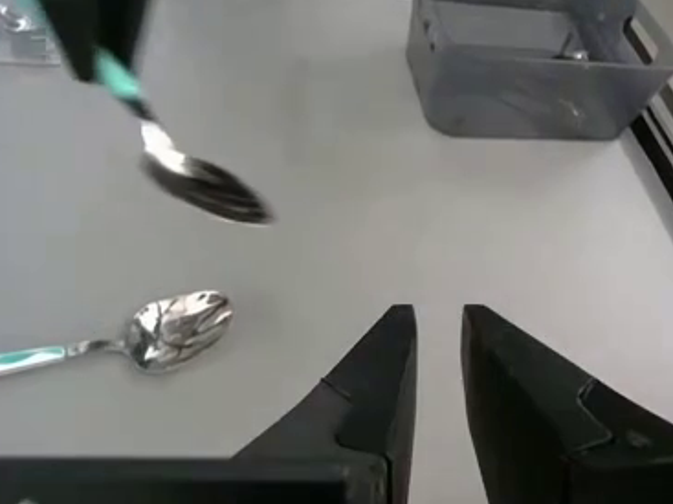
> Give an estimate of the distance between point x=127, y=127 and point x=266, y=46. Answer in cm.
I get 14.2 centimeters.
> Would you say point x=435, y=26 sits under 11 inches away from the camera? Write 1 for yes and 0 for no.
0
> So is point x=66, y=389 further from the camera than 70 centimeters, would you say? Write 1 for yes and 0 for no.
0
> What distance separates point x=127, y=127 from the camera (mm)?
The camera is 421 millimeters from point x=127, y=127.
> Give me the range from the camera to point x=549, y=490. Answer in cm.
Point x=549, y=490 sits about 6.7 centimeters away.
